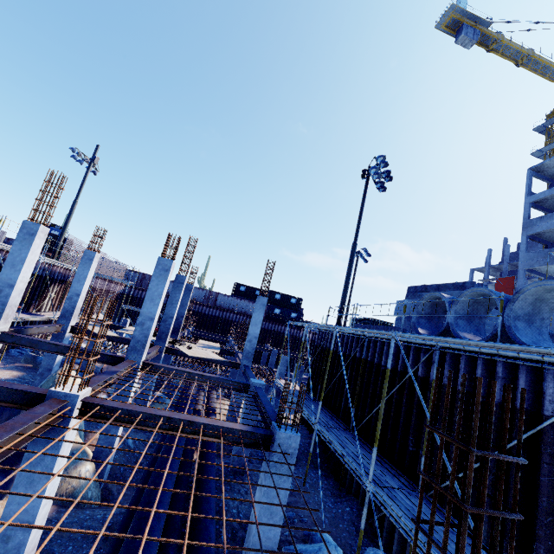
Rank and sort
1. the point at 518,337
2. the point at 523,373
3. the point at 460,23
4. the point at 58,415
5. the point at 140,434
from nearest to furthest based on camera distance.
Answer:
the point at 58,415, the point at 523,373, the point at 518,337, the point at 140,434, the point at 460,23

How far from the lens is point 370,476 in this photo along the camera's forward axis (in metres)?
7.20

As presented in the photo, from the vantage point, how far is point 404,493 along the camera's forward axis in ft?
23.4

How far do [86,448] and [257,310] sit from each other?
388 inches

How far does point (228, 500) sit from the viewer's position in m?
9.09

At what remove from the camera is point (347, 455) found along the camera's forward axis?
8703 millimetres

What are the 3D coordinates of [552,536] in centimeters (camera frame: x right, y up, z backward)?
(483, -454, -485)

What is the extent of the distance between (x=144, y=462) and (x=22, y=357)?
538 inches

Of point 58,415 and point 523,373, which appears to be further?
point 523,373

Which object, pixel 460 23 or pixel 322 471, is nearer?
pixel 322 471

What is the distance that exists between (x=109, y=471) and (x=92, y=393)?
7.23m

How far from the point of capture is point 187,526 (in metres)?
3.40

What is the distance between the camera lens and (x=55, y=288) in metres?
22.8

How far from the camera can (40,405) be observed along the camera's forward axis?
17.4ft

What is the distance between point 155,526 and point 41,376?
1269 centimetres

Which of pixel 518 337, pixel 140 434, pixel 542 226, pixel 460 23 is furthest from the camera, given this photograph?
pixel 460 23

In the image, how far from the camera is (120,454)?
12.4m

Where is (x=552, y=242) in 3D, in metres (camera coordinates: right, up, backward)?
(31.97, 3.97, -32.12)

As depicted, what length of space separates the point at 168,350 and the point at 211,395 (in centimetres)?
463

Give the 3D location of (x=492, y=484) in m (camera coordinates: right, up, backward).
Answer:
(4.61, -4.43, -5.91)

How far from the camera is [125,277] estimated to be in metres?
40.6

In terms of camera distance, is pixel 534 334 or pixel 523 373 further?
pixel 534 334

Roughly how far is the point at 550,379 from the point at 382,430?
5.69 meters
